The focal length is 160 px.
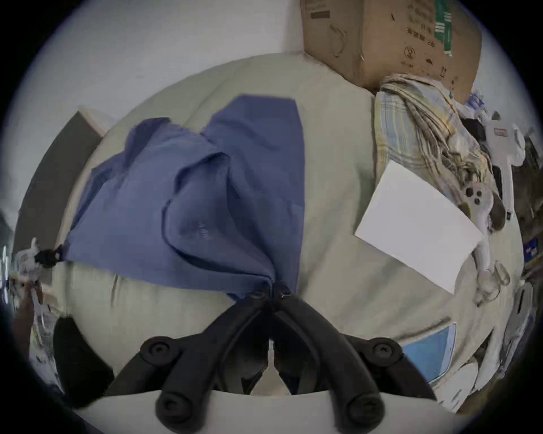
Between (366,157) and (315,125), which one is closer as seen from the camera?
(366,157)

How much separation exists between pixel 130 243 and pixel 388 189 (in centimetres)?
32.0

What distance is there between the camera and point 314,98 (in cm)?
24.3

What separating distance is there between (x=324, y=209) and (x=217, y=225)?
0.376 ft

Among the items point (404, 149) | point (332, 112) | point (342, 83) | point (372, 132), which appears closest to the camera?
point (404, 149)

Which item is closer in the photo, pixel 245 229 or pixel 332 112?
pixel 245 229

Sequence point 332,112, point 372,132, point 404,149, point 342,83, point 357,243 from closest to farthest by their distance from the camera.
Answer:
point 357,243
point 404,149
point 372,132
point 332,112
point 342,83

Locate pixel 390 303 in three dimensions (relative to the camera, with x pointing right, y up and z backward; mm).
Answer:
(105, -76, -103)

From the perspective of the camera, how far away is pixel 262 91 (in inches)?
10.96

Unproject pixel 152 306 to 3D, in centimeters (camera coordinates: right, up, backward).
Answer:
(-14.0, -10.6, -13.5)

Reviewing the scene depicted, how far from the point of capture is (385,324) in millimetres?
96

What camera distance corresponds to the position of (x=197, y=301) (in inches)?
5.67

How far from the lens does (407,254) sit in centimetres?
11.1

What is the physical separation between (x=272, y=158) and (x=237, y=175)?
0.159 ft

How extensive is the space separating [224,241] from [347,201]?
5.22 inches

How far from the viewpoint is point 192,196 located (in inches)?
7.24

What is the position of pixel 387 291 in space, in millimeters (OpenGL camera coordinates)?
(102, -66, -108)

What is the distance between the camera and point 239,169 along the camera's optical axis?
195 mm

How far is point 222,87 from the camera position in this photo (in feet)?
1.095

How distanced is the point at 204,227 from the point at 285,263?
98 mm

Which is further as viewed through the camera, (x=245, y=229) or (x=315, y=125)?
(x=315, y=125)

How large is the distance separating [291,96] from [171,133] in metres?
0.253

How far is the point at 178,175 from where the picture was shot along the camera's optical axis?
0.673 feet
